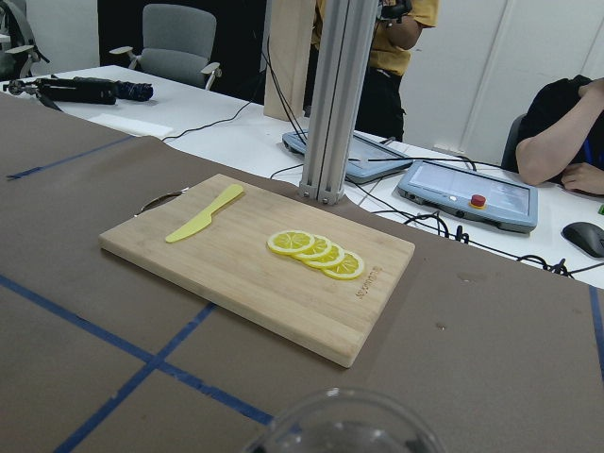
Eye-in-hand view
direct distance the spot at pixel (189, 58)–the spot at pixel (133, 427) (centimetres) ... 255.1
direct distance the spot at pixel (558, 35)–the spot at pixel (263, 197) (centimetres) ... 206.2
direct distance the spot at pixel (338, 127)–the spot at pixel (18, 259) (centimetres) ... 43.3
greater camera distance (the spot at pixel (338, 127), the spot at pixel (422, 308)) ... spot at pixel (338, 127)
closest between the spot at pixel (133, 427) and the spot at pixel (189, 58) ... spot at pixel (133, 427)
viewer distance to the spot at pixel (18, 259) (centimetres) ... 49.2
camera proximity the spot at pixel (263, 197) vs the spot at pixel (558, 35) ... spot at pixel (263, 197)
